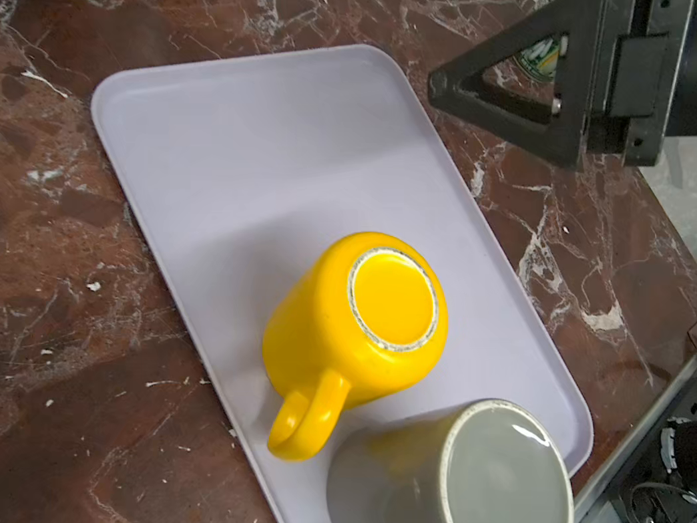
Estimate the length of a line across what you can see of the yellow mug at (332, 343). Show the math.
Physical span ≈ 11.3 cm
Endpoints: (273, 385), (433, 272)
Span in pixels = sqrt((433 - 273)^2 + (385 - 272)^2) = 196 px
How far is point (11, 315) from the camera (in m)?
0.241
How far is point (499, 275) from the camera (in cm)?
39.8
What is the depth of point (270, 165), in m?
0.335
